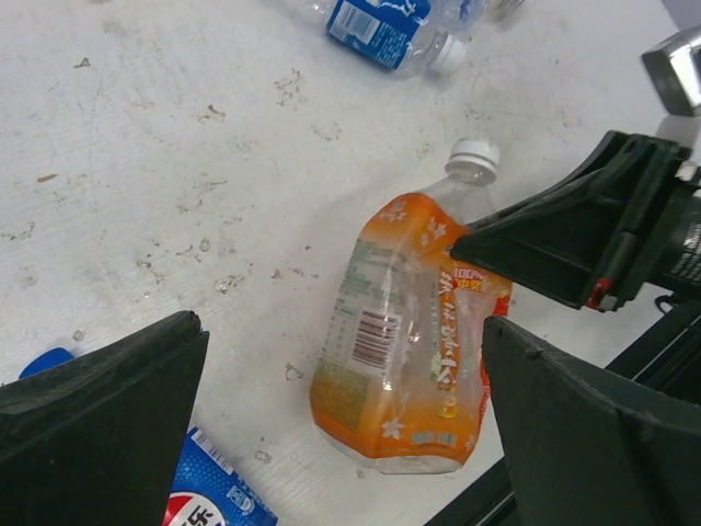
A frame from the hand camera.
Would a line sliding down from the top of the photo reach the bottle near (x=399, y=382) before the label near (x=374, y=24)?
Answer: no
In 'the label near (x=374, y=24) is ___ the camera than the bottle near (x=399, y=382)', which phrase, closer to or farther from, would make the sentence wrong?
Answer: closer to
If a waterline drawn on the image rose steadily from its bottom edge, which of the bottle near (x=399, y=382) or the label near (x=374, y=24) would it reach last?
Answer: the label
